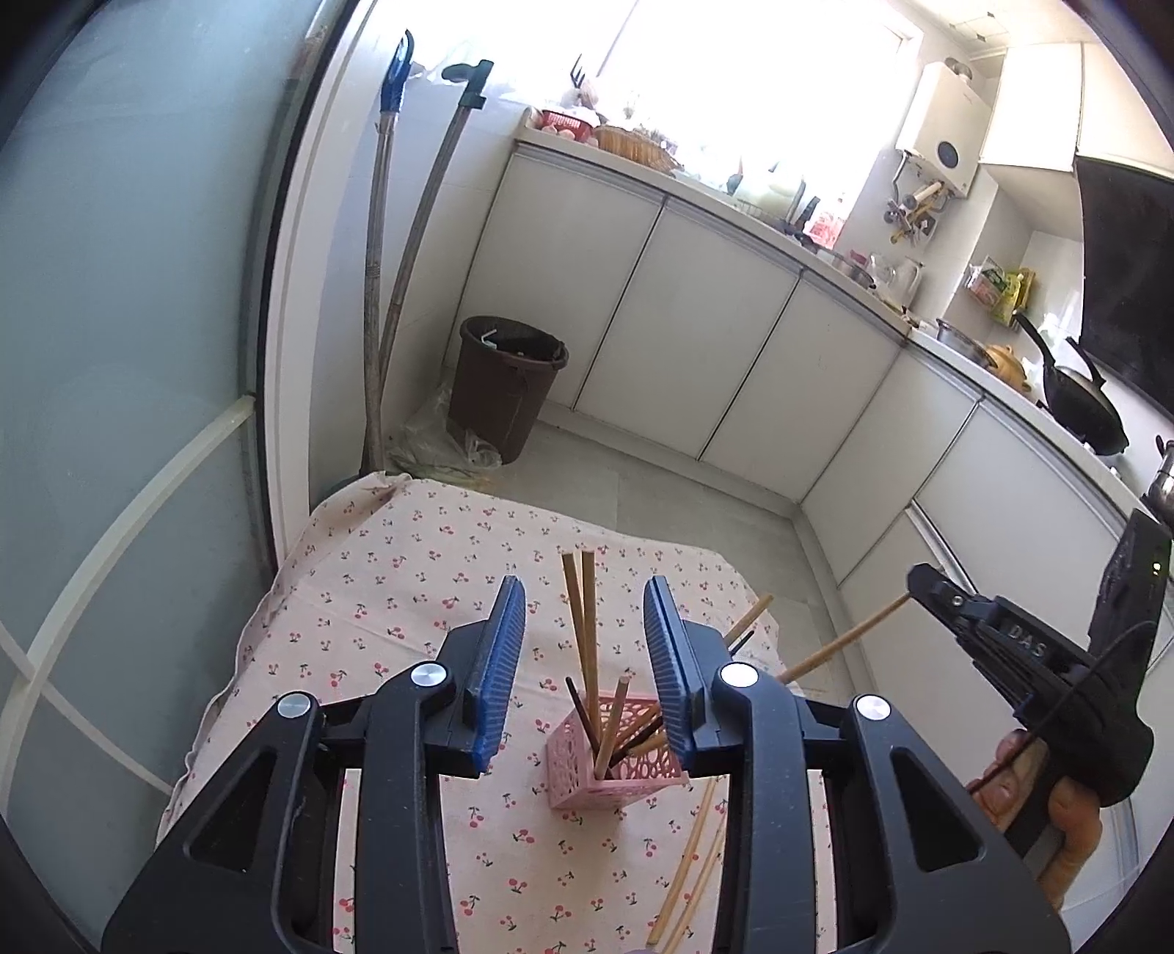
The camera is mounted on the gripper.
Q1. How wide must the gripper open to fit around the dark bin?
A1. Around 21.3 cm

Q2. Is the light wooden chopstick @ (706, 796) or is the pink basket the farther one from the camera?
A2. The light wooden chopstick

